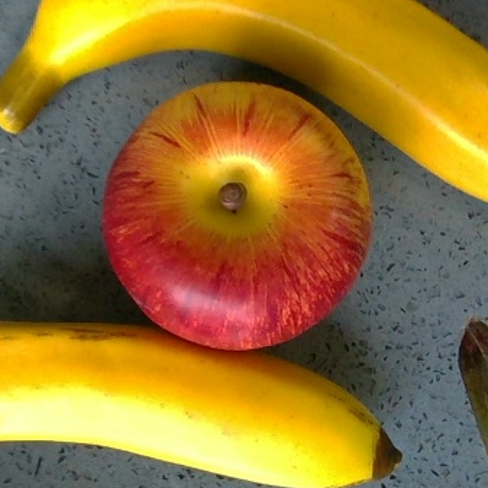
Give the end-effector-frame move to the apple located at x=236, y=199, all three parts. Round it. Answer in a sentence.

The fingertips need to go 1 cm to the right, 0 cm up and 5 cm forward.

